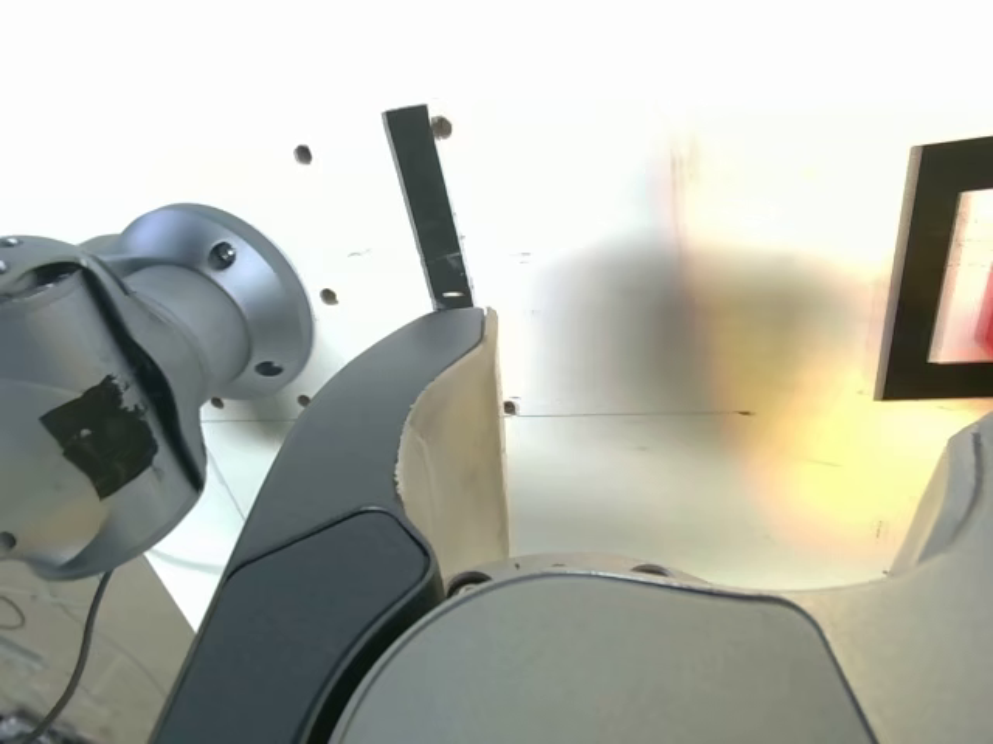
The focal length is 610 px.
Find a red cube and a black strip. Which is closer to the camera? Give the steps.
Red cube: at (984, 309), depth ≈ 23.1 cm
Black strip: at (429, 203), depth ≈ 25.9 cm
Compare the depths: 23.1 < 25.9
Answer: red cube
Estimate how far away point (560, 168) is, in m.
0.24
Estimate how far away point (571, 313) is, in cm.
27.1
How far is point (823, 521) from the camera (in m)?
0.30
